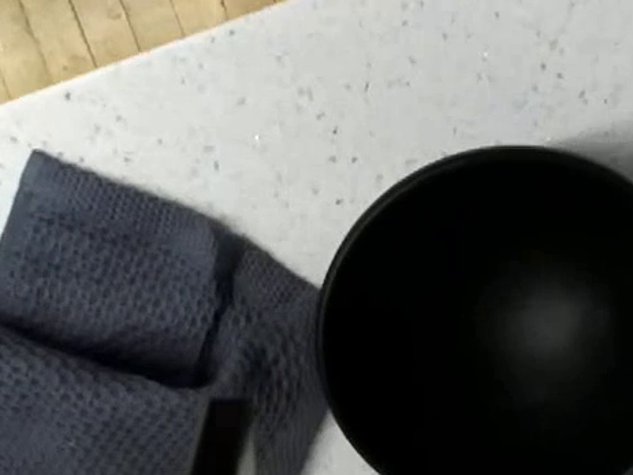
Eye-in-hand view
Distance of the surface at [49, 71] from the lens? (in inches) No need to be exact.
The camera is 46in from the surface at [49, 71].
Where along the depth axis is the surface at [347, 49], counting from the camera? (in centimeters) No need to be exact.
The depth is 35cm.
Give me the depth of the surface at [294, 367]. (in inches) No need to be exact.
14in.
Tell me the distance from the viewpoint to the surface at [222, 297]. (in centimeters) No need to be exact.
Estimated at 36cm.
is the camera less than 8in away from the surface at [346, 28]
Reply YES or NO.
NO
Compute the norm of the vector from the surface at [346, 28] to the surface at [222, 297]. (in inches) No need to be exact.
Looks like 4in.
